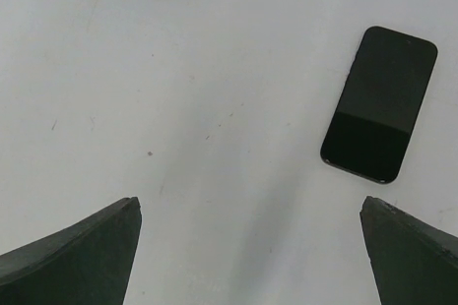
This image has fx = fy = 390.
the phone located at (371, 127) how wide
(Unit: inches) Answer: 2.7 inches.
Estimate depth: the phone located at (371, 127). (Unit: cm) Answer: 35.0 centimetres.
